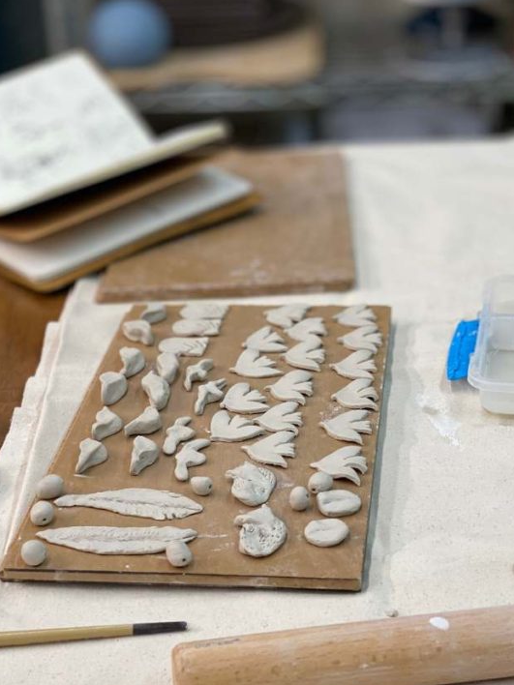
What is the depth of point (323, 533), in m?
0.703
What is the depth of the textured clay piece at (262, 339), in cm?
94.1
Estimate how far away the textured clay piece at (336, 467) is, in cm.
76.9
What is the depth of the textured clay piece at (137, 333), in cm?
96.7
